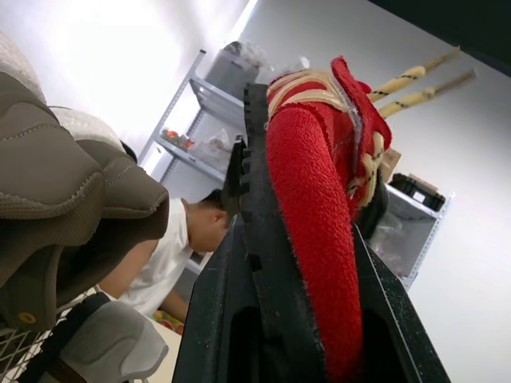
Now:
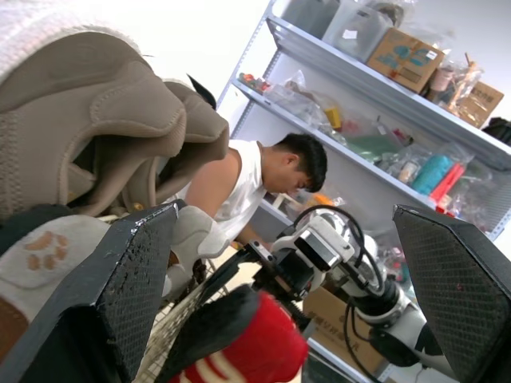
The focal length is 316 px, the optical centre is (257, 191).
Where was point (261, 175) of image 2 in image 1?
[187, 235]
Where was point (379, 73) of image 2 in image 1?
hidden
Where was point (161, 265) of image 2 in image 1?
on the gripper
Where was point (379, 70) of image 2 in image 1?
hidden
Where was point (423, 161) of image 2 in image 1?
hidden
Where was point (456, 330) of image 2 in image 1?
on the gripper
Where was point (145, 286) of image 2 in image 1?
on the gripper
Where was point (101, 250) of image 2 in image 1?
on the gripper
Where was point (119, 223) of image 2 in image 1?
on the gripper
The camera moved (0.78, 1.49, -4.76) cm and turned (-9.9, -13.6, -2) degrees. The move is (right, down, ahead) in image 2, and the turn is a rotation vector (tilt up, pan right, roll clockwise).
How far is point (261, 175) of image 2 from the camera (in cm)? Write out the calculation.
Match in image 1: (187, 235)
Lens distortion: small
Without the rotation = (187, 235) rotated by (9.9, 13.6, 2) degrees = (263, 178)
Shift in y = 178 - 175 = 3 px, too small to triangulate
Estimated depth ≈ 114.4 cm
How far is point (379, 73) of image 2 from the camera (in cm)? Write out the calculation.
Match in image 1: hidden, so can't triangulate
Estimated depth ≈ 138.4 cm
